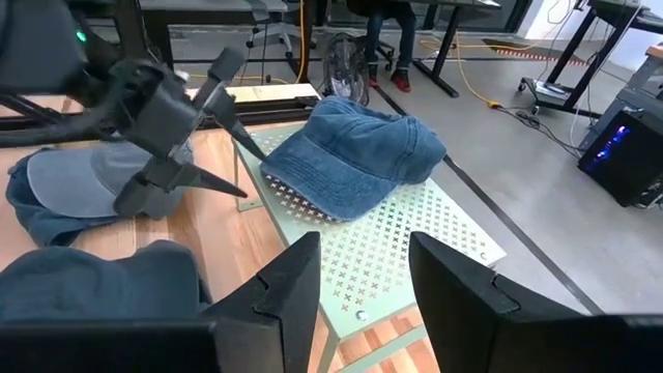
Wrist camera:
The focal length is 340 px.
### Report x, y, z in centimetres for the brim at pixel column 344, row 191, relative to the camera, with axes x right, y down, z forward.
(0.8, 0.4, 39.7)

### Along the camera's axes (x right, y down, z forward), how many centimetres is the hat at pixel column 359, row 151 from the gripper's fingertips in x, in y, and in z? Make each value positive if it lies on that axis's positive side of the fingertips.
(1.7, -6.2, 30.4)

